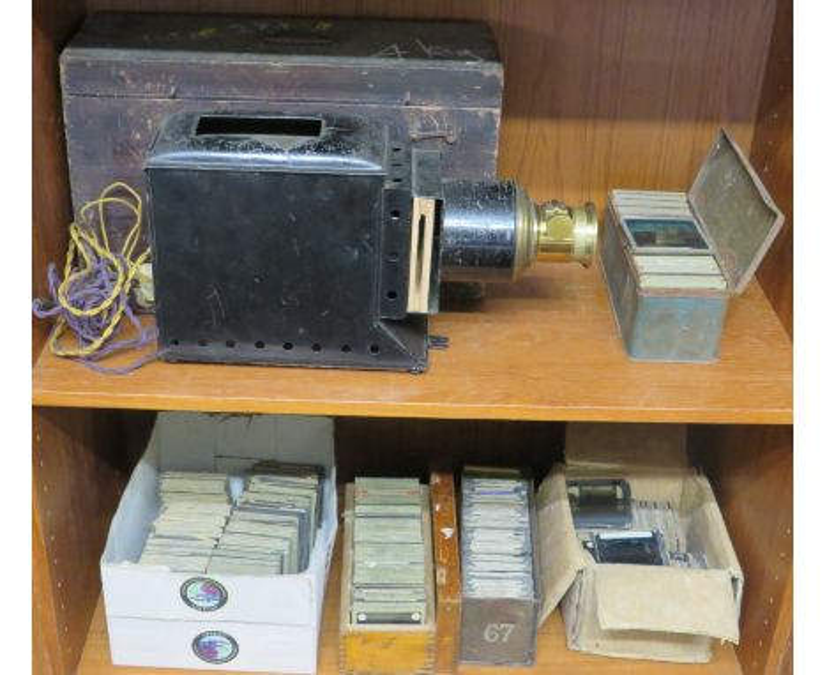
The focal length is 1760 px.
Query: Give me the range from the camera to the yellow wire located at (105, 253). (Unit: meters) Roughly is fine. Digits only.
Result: 2.0
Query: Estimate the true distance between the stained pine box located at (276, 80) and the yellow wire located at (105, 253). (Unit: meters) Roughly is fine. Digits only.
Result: 0.3
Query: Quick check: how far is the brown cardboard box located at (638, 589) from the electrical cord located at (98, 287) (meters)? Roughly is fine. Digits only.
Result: 0.7
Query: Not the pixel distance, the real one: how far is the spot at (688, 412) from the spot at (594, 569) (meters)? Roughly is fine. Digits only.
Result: 0.3
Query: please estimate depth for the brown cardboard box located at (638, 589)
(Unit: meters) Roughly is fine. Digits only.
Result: 2.1
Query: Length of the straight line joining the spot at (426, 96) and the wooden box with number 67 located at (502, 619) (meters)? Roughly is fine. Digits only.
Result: 0.6
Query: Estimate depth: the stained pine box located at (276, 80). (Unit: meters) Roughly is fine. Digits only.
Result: 1.9
